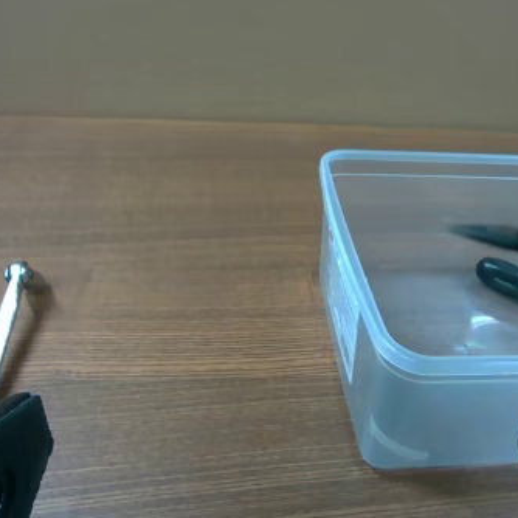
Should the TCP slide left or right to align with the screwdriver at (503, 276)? Pretty sure it's right.
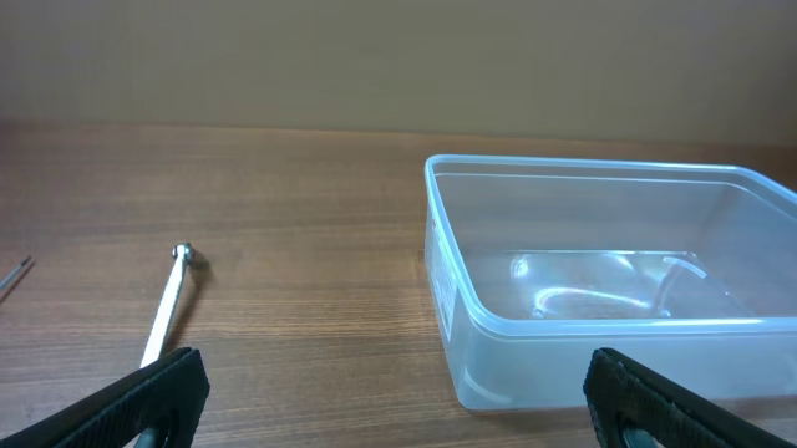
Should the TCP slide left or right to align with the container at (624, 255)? Pretty sure it's right.
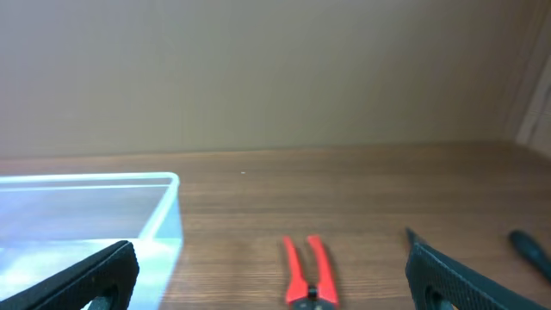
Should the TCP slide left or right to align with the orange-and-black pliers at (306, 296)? Pretty sure it's right.
